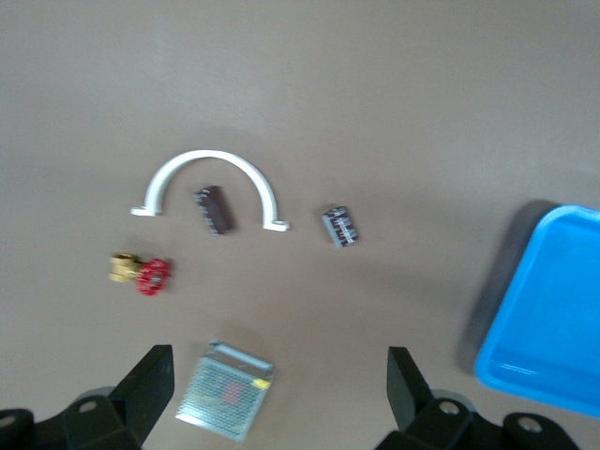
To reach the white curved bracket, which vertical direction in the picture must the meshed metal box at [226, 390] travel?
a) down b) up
b)

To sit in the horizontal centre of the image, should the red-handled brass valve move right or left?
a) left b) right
b)

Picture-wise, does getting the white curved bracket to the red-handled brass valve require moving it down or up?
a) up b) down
b)

